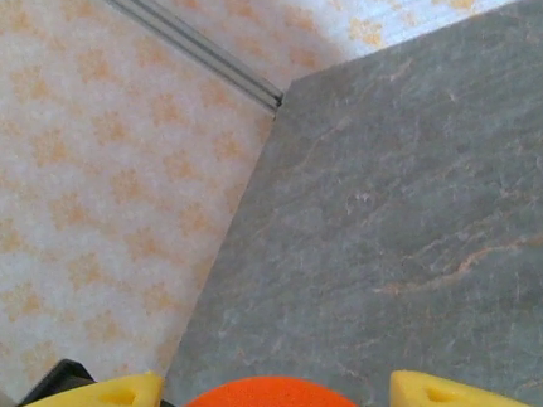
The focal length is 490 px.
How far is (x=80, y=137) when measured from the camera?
75.0cm

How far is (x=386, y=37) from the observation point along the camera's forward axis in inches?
24.73

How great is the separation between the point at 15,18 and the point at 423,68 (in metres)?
0.57

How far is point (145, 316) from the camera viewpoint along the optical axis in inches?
31.54

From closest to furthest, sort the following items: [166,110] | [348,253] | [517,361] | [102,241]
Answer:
1. [517,361]
2. [348,253]
3. [102,241]
4. [166,110]

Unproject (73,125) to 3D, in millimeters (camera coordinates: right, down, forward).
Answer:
(-296, -117, 744)

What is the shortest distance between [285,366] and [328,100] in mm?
378

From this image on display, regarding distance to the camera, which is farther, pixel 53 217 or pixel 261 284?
pixel 53 217

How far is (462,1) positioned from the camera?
1.712ft

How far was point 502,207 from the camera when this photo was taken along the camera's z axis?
394mm

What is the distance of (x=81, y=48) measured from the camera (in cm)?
74.8

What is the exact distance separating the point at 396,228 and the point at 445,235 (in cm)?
6.1

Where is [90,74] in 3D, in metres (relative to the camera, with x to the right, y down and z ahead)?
(-0.276, -0.195, 0.755)

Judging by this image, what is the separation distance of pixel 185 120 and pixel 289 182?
0.24 m

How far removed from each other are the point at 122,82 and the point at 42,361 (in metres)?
0.44

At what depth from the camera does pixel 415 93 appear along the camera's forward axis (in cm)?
55.3

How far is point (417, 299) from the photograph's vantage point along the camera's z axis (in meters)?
0.42

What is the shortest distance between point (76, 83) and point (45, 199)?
179 millimetres

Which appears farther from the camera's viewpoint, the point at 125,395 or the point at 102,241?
the point at 102,241

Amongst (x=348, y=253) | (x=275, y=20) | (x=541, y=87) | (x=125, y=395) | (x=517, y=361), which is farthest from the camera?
(x=275, y=20)

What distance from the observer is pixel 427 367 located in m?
0.38

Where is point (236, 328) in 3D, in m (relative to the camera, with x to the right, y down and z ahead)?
(-0.046, 0.161, 0.638)

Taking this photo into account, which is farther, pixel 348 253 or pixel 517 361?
pixel 348 253
